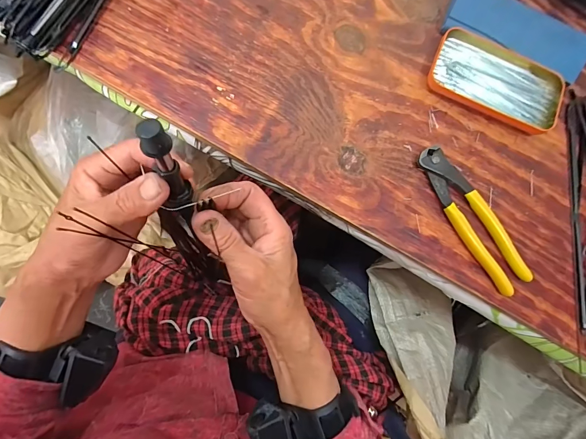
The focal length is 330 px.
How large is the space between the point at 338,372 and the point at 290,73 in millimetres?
353

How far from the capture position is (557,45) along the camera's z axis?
36.3 centimetres

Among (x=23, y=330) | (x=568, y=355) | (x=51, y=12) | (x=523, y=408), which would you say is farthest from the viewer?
(x=523, y=408)

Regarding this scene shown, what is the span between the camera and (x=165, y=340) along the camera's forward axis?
416 millimetres

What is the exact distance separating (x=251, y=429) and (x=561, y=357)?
1.131 feet

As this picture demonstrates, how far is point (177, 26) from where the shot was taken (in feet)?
1.12

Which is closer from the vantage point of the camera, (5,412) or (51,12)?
(5,412)

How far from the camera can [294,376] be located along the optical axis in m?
0.29

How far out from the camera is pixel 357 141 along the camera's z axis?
0.35 m

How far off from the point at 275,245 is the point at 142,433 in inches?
7.43

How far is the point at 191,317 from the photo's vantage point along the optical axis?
429mm

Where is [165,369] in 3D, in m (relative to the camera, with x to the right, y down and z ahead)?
(-0.151, 0.179, 0.396)

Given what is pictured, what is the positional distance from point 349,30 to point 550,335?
1.262 ft

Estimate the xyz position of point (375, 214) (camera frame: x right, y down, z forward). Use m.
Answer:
(0.084, -0.005, 0.338)

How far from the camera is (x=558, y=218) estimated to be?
14.18 inches

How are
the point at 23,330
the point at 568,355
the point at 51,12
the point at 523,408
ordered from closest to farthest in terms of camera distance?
the point at 23,330 → the point at 51,12 → the point at 568,355 → the point at 523,408

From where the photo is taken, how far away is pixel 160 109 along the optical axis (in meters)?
0.33

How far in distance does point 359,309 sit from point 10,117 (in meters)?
0.97

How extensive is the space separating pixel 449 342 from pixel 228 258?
0.39 m

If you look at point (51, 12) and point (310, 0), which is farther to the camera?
point (310, 0)

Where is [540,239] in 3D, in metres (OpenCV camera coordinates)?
(0.263, 0.021, 0.355)

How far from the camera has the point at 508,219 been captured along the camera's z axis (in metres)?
0.35
